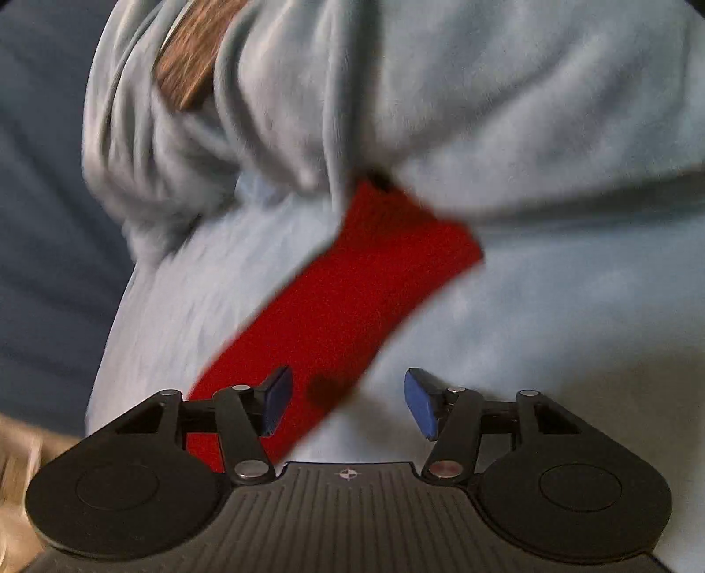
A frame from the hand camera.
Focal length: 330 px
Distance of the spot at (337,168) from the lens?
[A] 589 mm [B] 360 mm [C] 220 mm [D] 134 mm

[D] 134 mm

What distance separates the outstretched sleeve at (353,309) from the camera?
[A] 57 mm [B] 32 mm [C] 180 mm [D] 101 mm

[C] 180 mm

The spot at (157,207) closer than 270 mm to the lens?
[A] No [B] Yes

[A] No

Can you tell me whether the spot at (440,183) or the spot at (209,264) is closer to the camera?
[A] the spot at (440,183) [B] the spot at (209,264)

[A] the spot at (440,183)

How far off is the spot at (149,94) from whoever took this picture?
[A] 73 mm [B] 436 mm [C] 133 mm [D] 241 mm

[D] 241 mm

